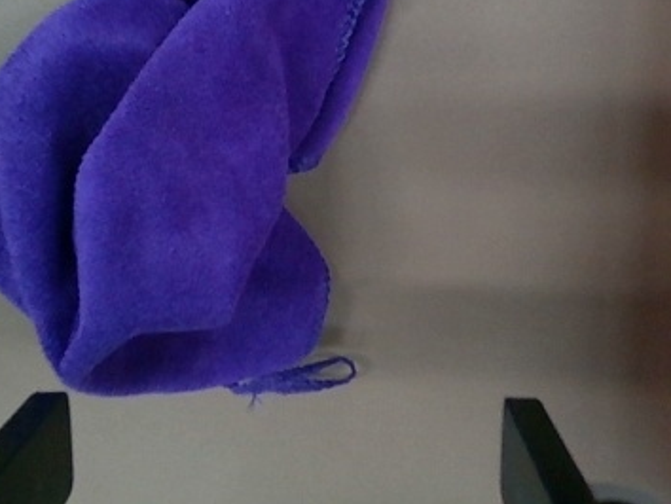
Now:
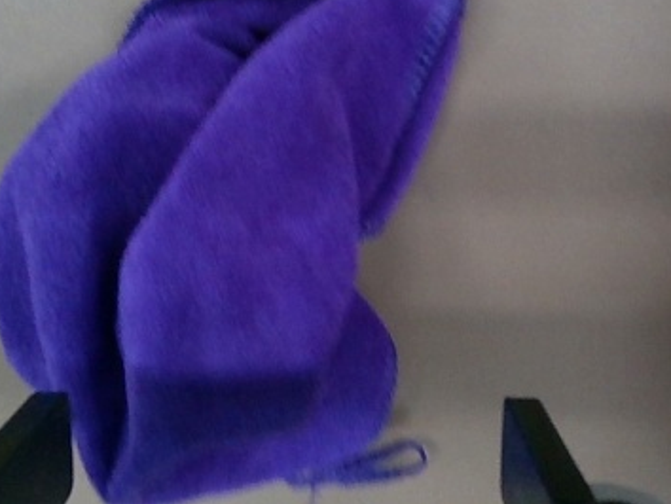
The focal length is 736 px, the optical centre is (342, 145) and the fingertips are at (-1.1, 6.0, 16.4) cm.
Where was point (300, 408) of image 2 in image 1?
[230, 305]
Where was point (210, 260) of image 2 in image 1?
[152, 174]
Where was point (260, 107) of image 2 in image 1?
[201, 45]
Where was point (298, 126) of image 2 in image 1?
[235, 64]
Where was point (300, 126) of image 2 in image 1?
[236, 64]
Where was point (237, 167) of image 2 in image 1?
[180, 97]
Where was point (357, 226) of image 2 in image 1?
[289, 155]
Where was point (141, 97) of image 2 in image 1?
[98, 34]
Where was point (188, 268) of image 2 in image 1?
[133, 179]
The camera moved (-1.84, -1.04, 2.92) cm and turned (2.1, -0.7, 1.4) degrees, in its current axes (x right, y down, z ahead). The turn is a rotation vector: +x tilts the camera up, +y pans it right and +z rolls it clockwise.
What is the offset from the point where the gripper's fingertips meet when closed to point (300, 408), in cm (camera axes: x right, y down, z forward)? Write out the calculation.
Same point in image 1: (230, 305)
Lens distortion: small
Corrected for the turn = (230, 305) rotated by (-2.1, 0.7, -1.4) degrees = (243, 336)
Shift in y = 336 − 408 = -72 px
Pixels from centre = 336 − 145 = 191 px
Depth = (focal length × move down − pixels from centre × move ahead) ÷ shift = (736 × (-1.04) − 191 × 2.92) ÷ (-72) = (-765.44 − 557.72) ÷ (-72) = -1323.16 ÷ (-72) = 18.4 cm
Right of the camera = (x − centre x) × depth ÷ focal length = (300 − 342) × 18.4 ÷ 736 = -1.1 cm
Down from the camera = (y − centre y) × depth ÷ focal length = (408 − 145) × 18.4 ÷ 736 = 6.6 cm
Offset = (right, down, depth) − fingertips = (-1.1, 6.6, 18.4) − (-1.1, 6.0, 16.4) = (0.0, 0.6, 2.0) cm
Between the fingers? no
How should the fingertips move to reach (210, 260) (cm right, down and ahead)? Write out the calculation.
Same point in image 1: (152, 174)
Lens distortion: small
Corrected for the turn = (152, 174) rotated by (-2.1, 0.7, -1.4) degrees = (162, 205)
Shift in y = 205 − 260 = -55 px
Pixels from centre = 205 − 145 = 60 px
Depth = (focal length × move down − pixels from centre × move ahead) ÷ shift = (736 × (-1.04) − 60 × 2.92) ÷ (-55) = (-765.44 − 175.2) ÷ (-55) = -940.64 ÷ (-55) = 17.1 cm
Right of the camera = (x − centre x) × depth ÷ focal length = (210 − 342) × 17.1 ÷ 736 = -3.1 cm
Down from the camera = (y − centre y) × depth ÷ focal length = (260 − 145) × 17.1 ÷ 736 = 2.7 cm
Offset = (right, down, depth) − fingertips = (-3.1, 2.7, 17.1) − (-1.1, 6.0, 16.4) = (-2.0, -3.3, 0.7) cm
Between the fingers? no
